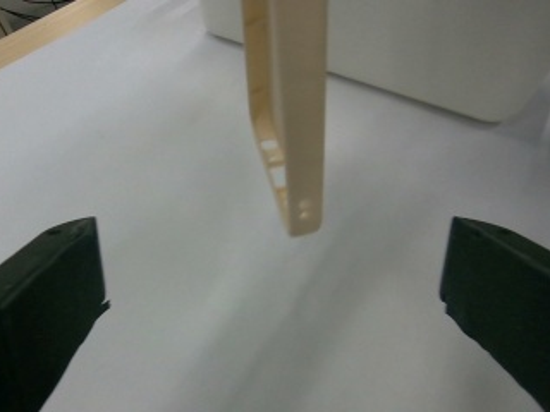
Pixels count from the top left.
Operator: How far does the bin near (x=411, y=52) lie from the point of view of this shot?
Robot: around 25.8 cm
Operator: What's the range from the camera to point (x=122, y=340)?
Robot: around 17.9 cm
Operator: How far from the camera would you say point (x=258, y=316) is?
Robot: around 19.0 cm
Operator: Compute the depth of point (x=210, y=196) in camera coordinates.
Robot: around 23.6 cm
